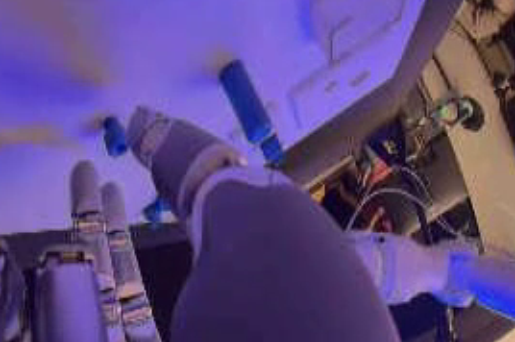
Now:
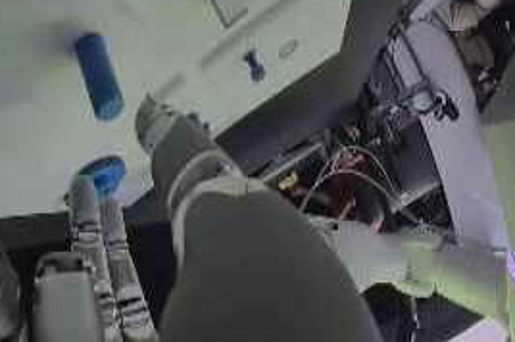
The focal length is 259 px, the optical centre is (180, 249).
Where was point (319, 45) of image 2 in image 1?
[380, 74]
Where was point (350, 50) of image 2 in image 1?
[400, 76]
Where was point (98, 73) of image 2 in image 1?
[251, 99]
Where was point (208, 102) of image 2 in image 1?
[288, 123]
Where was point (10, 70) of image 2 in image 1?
[156, 79]
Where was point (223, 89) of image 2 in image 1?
[304, 111]
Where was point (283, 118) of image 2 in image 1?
[335, 135]
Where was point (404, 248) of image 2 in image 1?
[444, 260]
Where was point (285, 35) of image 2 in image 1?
[361, 68]
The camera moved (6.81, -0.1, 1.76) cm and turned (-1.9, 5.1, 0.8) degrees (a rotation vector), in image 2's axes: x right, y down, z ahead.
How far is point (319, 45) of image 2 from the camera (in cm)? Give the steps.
In image 1: (380, 74)
Lens distortion: too large to triangulate
Depth by eye ≈ 24.3 cm
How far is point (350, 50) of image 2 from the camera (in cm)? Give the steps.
In image 1: (400, 76)
Lens distortion: too large to triangulate
Depth by eye ≈ 28.9 cm
